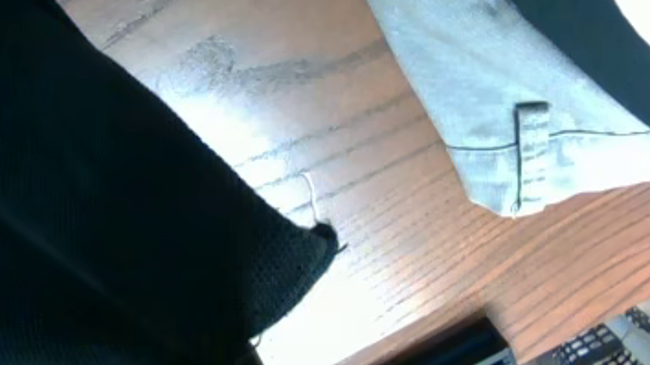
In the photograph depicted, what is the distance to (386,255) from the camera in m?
0.267

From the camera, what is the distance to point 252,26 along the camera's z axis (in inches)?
7.27

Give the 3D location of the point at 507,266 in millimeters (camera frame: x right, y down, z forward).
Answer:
(84, 40, 302)

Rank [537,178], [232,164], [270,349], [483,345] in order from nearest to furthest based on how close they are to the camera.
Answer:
[232,164] → [537,178] → [270,349] → [483,345]

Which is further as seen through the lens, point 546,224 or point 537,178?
point 546,224

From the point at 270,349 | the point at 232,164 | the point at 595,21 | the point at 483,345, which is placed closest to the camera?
the point at 595,21

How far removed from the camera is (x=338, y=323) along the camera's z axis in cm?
28.2

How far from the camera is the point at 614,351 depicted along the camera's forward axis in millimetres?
1769

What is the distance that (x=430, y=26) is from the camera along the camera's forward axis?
0.188m

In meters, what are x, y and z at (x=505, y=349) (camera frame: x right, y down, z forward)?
(0.085, 0.081, 0.309)

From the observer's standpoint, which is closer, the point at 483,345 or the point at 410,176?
the point at 410,176

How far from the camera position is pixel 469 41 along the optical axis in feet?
0.622

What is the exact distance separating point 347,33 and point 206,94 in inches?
1.98

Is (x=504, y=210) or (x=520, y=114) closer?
(x=520, y=114)

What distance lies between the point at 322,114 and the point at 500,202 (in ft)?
0.266

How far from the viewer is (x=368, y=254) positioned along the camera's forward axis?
262 millimetres

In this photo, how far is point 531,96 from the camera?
0.698 ft

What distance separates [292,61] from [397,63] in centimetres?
3.8

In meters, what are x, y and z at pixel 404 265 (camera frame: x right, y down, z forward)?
(0.034, 0.036, 0.275)

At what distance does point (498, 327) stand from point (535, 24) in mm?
190

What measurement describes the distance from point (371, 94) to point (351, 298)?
10.2cm

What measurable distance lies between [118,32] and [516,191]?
156 millimetres

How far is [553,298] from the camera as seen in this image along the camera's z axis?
33.0 cm
